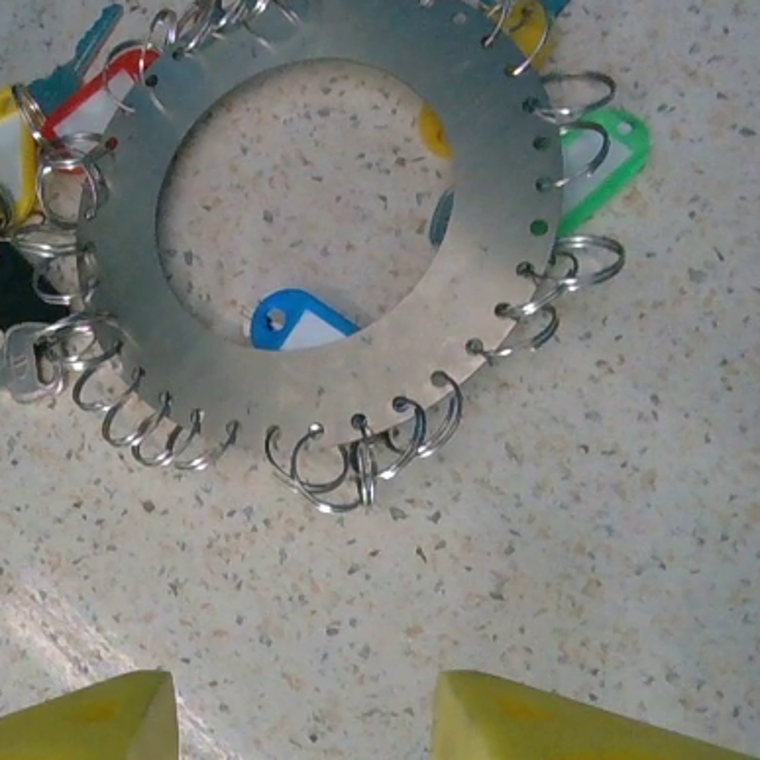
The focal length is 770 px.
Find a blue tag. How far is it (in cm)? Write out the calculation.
Location: (291, 321)
Opposite edges: (252, 320), (350, 320)
Apparent size = 350 - 252 = 98 px
True size: about 2.7 cm
Distance = focal length * true size / apparent size = 770 * 2.7 / 98 = 21.2 cm
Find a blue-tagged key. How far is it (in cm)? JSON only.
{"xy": [55, 89], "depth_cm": 25.2}
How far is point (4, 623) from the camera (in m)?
0.226
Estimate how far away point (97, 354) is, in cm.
23.2
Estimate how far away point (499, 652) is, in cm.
18.7
